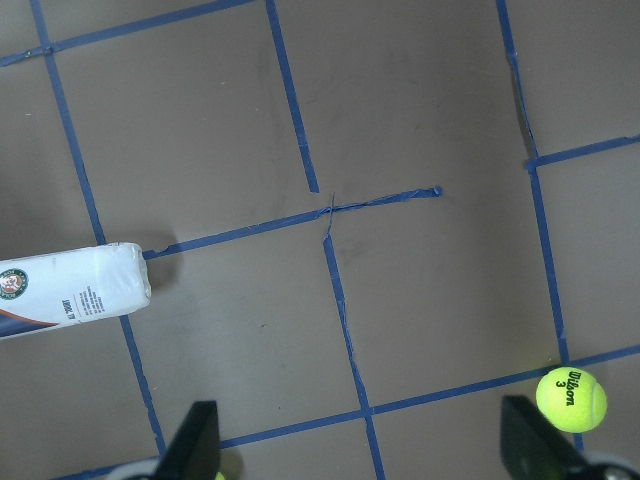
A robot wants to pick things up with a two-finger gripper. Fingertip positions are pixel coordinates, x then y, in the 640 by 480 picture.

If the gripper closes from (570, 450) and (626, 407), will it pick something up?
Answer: No

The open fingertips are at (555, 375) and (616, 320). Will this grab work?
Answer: No

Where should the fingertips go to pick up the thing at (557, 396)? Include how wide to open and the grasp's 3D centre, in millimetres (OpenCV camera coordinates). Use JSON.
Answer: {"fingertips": [[546, 420], [596, 367]], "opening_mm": 80, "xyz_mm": [273, 167, 505]}

